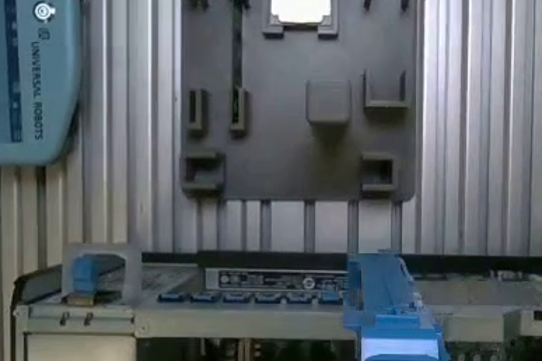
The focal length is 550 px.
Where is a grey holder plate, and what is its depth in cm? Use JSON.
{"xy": [252, 66], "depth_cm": 48.1}
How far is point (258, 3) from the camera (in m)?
0.478
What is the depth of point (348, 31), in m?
0.483
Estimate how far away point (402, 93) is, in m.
0.470
